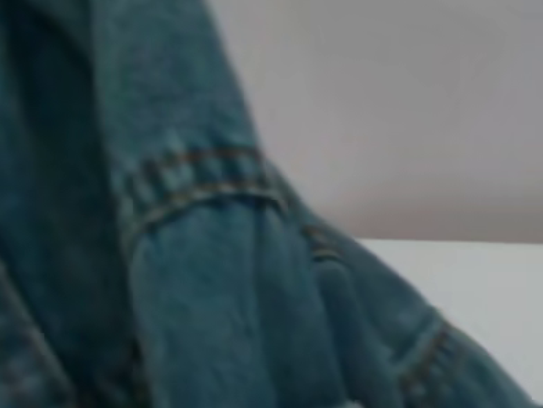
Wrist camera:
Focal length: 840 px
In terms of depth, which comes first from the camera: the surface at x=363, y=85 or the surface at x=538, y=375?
The surface at x=538, y=375 sits closer.
